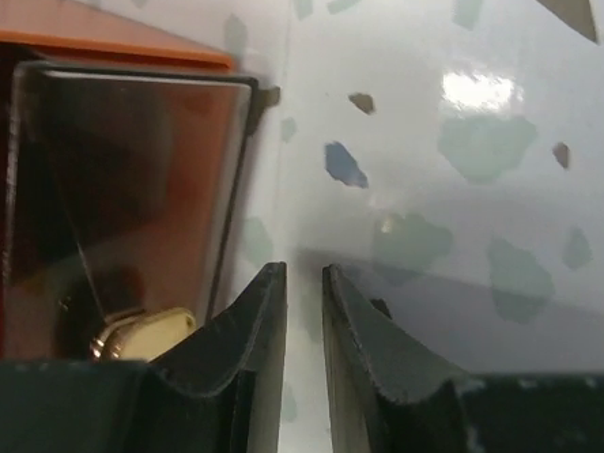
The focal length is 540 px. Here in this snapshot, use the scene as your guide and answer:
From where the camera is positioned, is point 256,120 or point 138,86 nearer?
point 138,86

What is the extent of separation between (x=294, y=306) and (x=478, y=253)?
6.1 centimetres

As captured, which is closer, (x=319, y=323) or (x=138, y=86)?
(x=138, y=86)

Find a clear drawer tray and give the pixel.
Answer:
(120, 200)

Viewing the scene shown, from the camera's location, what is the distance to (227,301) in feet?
0.601

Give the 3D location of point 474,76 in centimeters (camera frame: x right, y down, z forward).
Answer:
(3.9, -3.4, 11.9)

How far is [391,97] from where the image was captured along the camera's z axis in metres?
0.133

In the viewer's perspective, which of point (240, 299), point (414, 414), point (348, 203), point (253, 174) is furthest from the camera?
point (253, 174)

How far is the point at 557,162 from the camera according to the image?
0.367ft

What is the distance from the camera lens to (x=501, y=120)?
117 millimetres

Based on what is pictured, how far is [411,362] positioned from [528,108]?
0.065m

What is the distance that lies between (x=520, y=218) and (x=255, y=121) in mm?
82

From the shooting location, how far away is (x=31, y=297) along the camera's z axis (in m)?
0.135

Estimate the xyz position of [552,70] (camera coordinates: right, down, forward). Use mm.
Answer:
(52, -33, 109)

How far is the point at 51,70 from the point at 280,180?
7.0 centimetres

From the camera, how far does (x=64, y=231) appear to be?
0.131m

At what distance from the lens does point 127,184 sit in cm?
13.6

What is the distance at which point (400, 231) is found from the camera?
0.453ft
